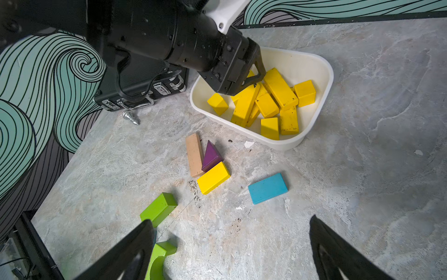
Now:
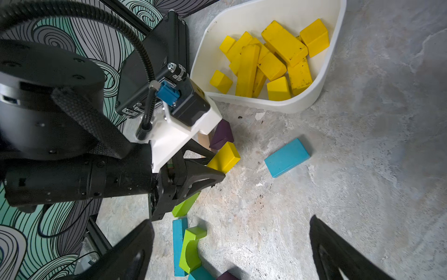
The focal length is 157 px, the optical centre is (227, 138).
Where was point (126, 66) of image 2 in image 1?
hidden
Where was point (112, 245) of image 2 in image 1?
[50, 251]
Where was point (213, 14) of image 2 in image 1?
hidden
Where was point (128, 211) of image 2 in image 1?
[82, 213]
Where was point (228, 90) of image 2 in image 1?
[222, 113]
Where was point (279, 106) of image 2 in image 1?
[270, 143]
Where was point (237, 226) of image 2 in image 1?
[211, 246]
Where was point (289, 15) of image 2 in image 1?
[287, 68]
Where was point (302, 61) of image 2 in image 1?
[292, 108]
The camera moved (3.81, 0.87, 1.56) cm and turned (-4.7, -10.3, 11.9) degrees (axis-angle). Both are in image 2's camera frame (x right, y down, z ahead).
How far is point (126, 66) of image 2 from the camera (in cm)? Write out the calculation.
In image 1: hidden, so can't triangulate
Depth ~ 54.5 cm
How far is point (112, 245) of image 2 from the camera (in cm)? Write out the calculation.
In image 1: (50, 251)
Lens distortion: small, but non-square pixels can throw off triangulation
Depth ~ 46.0 cm
